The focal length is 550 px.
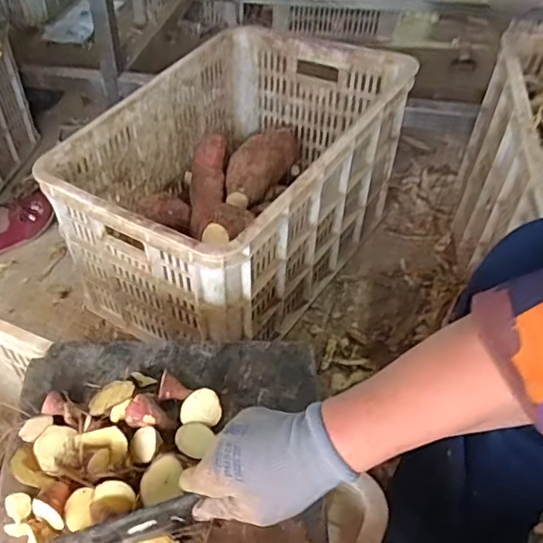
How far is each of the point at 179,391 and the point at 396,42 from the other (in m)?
1.475

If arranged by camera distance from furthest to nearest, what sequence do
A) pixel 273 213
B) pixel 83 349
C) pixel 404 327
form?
pixel 404 327, pixel 273 213, pixel 83 349

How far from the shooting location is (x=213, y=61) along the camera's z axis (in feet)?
3.505

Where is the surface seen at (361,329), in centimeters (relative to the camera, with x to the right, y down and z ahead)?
(13.9, 10.1, 91.9)

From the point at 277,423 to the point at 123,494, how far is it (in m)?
0.150

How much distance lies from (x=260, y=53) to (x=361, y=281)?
0.449 m

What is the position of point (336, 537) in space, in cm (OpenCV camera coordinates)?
(7.0, 28.9, 56.7)

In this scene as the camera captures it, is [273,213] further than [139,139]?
No

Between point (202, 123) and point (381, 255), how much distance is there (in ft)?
1.390

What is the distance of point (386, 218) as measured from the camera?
3.665 ft

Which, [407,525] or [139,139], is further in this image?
[139,139]

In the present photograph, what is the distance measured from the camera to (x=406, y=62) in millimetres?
949

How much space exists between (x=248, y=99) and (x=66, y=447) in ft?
2.766

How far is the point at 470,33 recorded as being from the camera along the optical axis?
1717 millimetres

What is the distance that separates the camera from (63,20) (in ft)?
5.962

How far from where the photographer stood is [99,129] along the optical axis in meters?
0.856

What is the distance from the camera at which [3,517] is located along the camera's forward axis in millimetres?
427

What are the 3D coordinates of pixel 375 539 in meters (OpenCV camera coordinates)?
(0.088, 0.231, 0.454)

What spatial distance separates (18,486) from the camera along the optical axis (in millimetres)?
438

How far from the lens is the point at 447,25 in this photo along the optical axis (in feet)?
5.566

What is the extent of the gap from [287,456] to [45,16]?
1883 millimetres

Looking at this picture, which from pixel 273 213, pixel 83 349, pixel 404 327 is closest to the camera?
pixel 83 349
